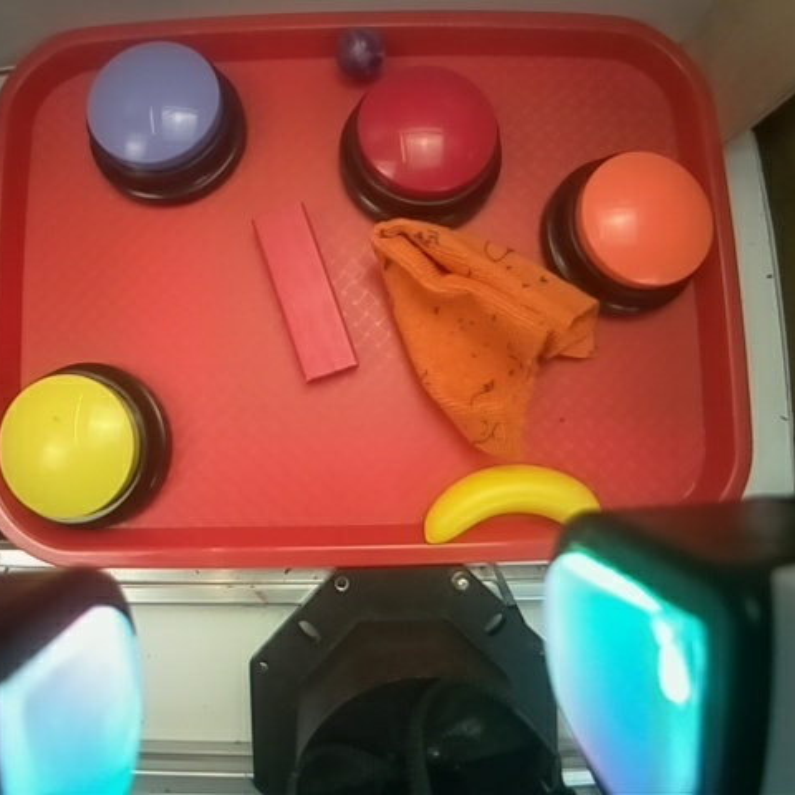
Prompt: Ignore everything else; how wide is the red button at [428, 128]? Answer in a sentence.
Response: The true width of the red button at [428, 128] is 7.0cm.

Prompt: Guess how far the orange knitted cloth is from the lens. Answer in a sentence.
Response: Judging by eye, the orange knitted cloth is 25.3cm from the camera.

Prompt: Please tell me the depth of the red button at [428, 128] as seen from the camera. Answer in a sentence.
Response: The distance between the lens and the red button at [428, 128] is 26.8cm.

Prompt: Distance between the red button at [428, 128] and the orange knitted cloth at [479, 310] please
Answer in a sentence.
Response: The direct distance between the red button at [428, 128] and the orange knitted cloth at [479, 310] works out to 9.7cm.

